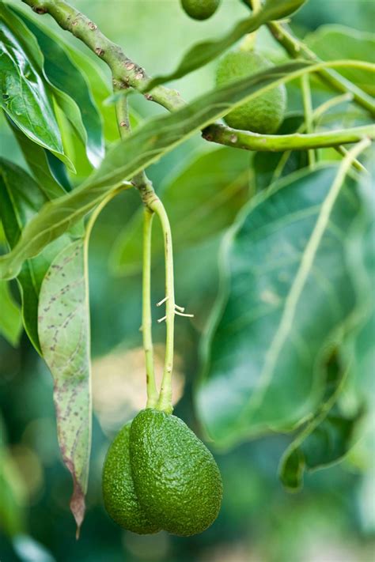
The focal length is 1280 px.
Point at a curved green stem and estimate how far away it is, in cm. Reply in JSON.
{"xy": [169, 308], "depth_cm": 66.8}
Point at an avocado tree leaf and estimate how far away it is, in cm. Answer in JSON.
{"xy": [69, 363], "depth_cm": 72.2}
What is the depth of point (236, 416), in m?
0.76
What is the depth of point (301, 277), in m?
0.81
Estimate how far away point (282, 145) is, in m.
0.67
